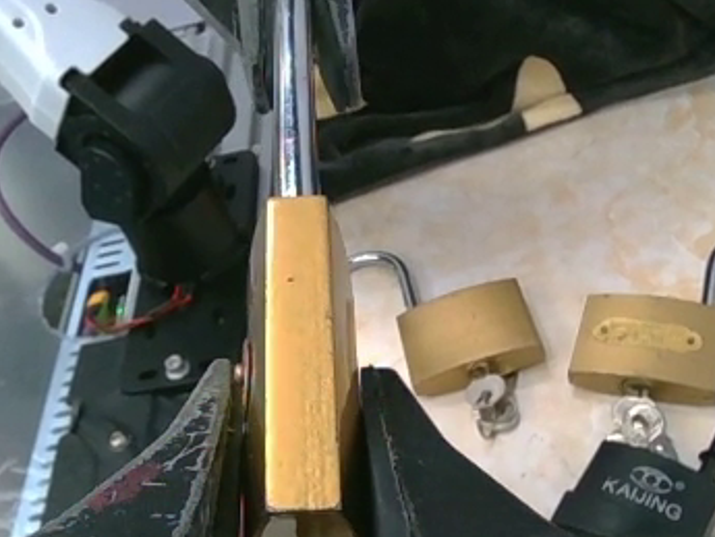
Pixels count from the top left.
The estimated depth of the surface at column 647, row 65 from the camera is 0.552 metres.
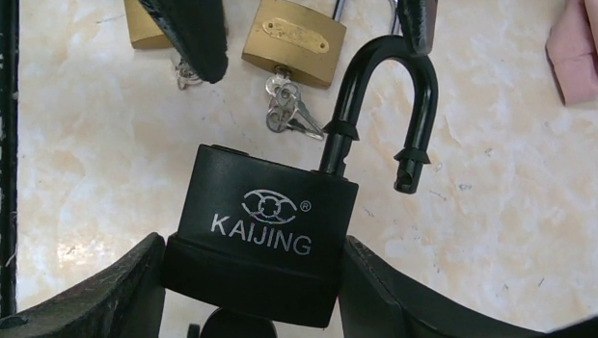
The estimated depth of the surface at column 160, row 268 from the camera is 0.125 metres.
